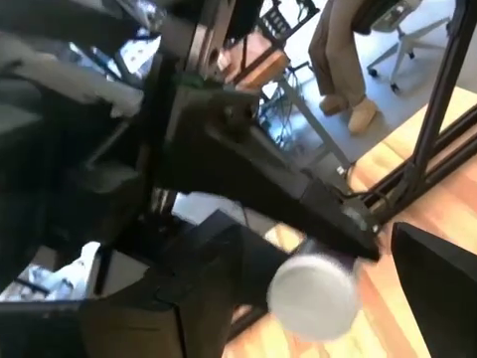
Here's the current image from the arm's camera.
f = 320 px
- I'm curious how wide the white cap at pixel (x=313, y=292) is.
[A] 4.6 centimeters
[B] 0.9 centimeters
[C] 2.7 centimeters
[D] 1.6 centimeters
- C
- How far off is the white cap at pixel (x=313, y=292) from whoever took this picture?
[A] 39.4 centimeters
[B] 9.9 centimeters
[C] 19.8 centimeters
[D] 5.0 centimeters
- B
